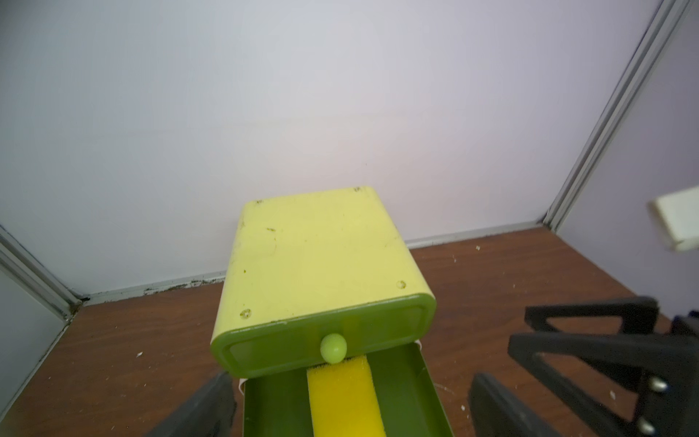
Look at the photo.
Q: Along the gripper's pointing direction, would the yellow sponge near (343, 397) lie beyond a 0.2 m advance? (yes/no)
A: no
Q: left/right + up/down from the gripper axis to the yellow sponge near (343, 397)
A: 0.006 m to the left, 0.165 m down
